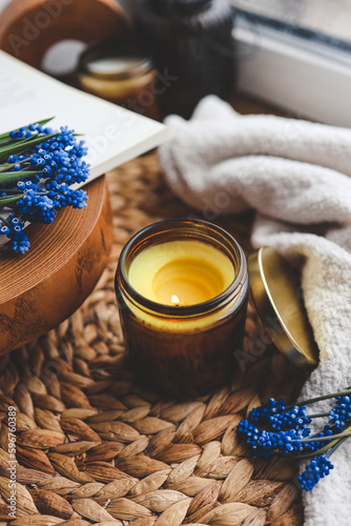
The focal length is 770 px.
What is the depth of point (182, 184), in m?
0.58
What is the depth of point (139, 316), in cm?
43.2
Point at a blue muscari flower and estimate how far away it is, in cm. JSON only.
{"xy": [280, 416], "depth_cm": 44.3}
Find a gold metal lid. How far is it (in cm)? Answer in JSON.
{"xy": [282, 306], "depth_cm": 47.6}
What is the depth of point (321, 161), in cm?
53.4
